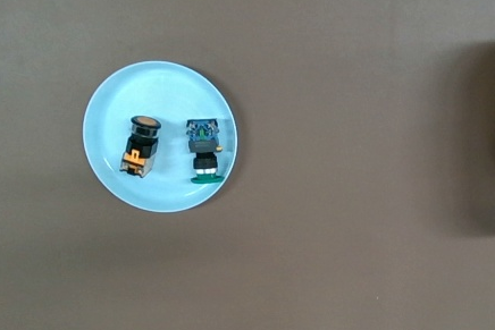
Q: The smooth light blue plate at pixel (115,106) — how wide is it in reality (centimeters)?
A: Around 18.8 cm
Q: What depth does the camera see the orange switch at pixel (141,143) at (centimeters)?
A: Around 51.4 cm
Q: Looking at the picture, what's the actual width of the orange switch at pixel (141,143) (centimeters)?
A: Around 3.3 cm
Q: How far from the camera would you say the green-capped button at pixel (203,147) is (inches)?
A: Around 20.7 in
